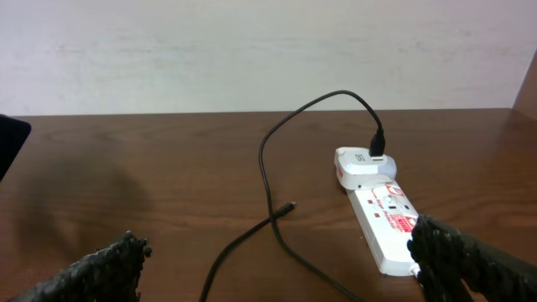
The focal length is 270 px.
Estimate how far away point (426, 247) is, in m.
0.084
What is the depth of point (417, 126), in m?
0.538
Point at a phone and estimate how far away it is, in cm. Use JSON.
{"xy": [15, 129], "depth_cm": 24.2}
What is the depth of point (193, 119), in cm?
58.3
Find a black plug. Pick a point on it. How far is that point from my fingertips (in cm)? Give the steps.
Where the fingertips would meet: at (265, 249), depth ≈ 9.5 cm
Black plug: at (377, 146), depth ≈ 33.8 cm
Forward = object depth − fingertip depth = 33.8 − 9.5 = 24.3 cm
Right of the fingertips ≈ 14.0 cm
Down from the fingertips ≈ -3.9 cm
Distance = √(forward² + right² + down²) = √(24.3² + 14.0² + (-3.9)²) = 28.3 cm
